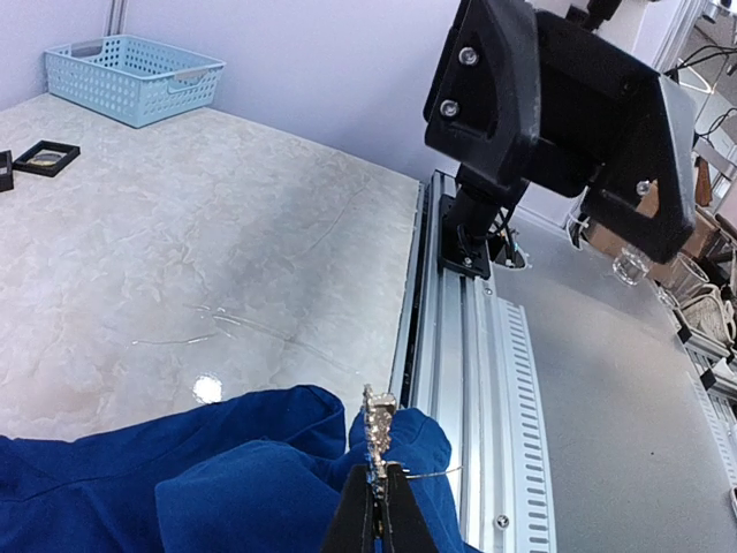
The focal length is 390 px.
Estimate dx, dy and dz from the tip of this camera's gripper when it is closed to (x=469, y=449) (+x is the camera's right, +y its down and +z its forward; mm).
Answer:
(79, 85, 196)

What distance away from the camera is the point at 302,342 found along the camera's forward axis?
32.4 cm

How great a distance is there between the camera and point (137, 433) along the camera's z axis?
0.676 ft

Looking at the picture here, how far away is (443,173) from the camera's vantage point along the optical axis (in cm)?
71.9

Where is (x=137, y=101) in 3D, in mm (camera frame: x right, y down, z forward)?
(-330, -246, 480)

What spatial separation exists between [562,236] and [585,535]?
0.57 metres

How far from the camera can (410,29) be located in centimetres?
57.7

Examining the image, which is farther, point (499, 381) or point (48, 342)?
point (499, 381)

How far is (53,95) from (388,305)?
2.279 ft

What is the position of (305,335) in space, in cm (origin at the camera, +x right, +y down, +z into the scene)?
(-5.2, 5.1, 33.0)

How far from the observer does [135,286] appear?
0.993ft

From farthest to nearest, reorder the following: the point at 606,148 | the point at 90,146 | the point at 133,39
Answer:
the point at 133,39 > the point at 90,146 > the point at 606,148

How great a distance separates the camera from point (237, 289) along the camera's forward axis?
13.51 inches

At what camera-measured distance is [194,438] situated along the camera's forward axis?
219 millimetres

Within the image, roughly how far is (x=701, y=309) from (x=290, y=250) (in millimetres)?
1288

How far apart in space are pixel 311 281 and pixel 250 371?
0.12 meters

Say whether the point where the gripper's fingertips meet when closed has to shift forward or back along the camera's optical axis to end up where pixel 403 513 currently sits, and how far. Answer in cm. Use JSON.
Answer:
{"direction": "back", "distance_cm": 2.5}

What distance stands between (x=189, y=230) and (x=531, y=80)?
0.37 meters

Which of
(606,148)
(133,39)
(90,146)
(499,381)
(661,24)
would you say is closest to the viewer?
(606,148)

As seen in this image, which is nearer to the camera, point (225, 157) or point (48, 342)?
point (48, 342)

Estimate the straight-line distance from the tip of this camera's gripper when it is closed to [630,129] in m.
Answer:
0.14

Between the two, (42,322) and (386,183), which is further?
(386,183)

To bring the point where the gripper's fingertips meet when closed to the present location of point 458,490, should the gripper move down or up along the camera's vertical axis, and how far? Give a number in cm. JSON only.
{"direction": "down", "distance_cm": 10.3}

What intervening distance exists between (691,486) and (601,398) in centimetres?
16.6

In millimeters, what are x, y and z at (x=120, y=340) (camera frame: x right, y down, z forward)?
(-185, 50, 260)

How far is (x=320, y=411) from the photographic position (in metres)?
0.26

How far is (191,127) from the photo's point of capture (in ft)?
1.85
